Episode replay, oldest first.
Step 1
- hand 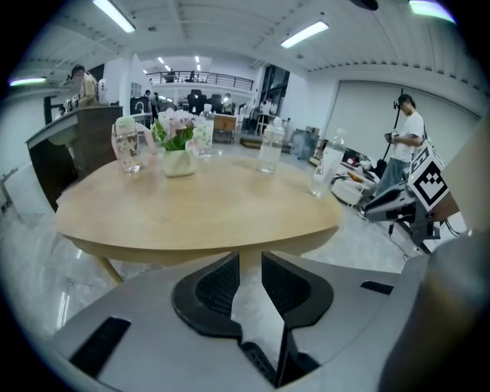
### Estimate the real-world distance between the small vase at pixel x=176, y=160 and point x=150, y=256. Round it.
0.25 m

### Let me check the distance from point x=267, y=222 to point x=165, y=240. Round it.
0.18 m

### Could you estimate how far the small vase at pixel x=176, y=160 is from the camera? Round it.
0.29 m

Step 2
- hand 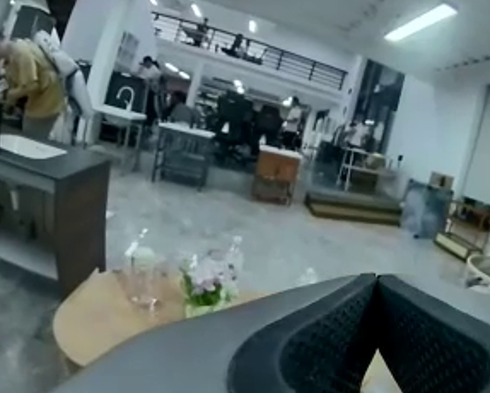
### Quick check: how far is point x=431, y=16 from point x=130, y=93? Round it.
3.97 m

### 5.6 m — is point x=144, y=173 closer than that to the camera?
yes

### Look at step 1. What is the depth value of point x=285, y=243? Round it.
0.20 m

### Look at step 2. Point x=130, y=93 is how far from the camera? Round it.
3.80 m

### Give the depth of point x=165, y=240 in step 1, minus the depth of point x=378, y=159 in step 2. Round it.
-4.16 m

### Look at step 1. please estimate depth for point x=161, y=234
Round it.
0.16 m

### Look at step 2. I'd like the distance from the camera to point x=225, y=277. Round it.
0.87 m

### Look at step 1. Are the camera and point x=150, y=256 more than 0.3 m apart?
no

